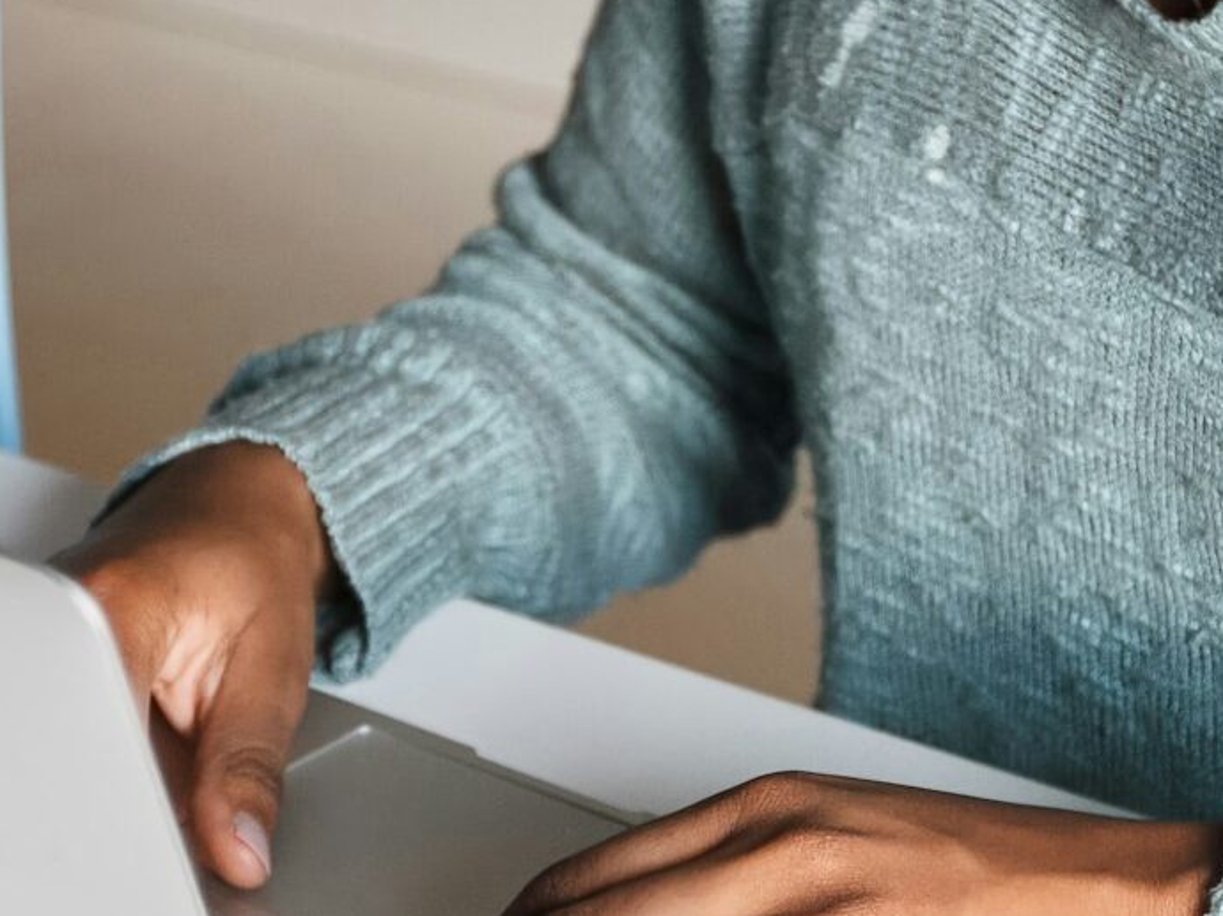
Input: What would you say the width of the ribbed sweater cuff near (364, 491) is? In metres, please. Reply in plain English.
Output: Looks like 0.1 m.
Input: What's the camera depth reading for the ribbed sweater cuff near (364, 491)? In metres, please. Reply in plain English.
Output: Estimated at 1.3 m.
